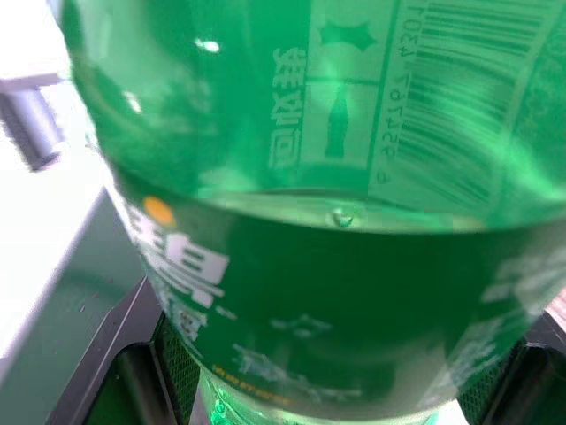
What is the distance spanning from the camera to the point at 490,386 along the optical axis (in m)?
0.066

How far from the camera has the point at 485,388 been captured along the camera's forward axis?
0.218ft

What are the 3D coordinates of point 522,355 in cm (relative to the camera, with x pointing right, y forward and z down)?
(4.3, 6.1, 2.5)

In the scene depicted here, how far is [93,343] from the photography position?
0.202 ft

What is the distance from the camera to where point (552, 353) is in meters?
0.058

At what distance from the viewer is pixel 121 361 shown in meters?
0.059

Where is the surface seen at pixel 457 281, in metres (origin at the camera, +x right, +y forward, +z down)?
(0.020, 0.039, 0.008)

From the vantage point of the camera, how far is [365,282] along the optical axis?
0.041 m

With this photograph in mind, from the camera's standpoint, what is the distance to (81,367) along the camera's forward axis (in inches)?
2.29

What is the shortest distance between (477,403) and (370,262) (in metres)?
0.054

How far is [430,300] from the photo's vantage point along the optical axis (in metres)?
0.043

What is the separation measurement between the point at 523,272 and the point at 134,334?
0.201 feet

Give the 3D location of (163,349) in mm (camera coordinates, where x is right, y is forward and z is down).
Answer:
(-22, 64, 25)

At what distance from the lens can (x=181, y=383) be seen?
0.233 ft
